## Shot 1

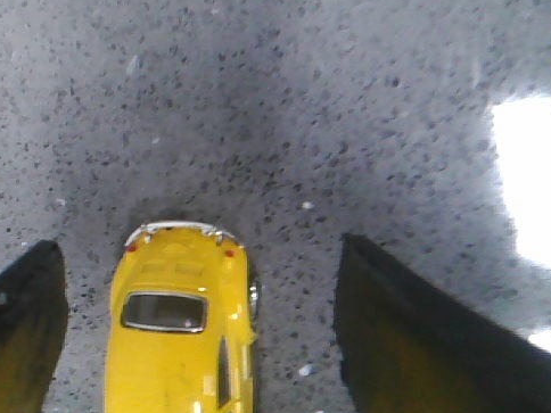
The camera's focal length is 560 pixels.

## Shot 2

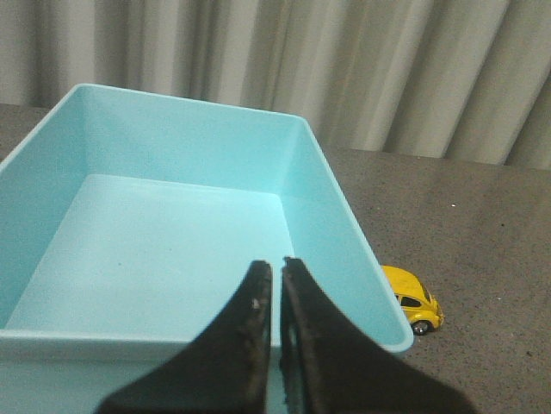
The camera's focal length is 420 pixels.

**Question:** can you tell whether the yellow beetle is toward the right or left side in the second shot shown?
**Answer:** right

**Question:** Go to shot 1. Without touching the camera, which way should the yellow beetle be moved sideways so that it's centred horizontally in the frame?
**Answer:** right

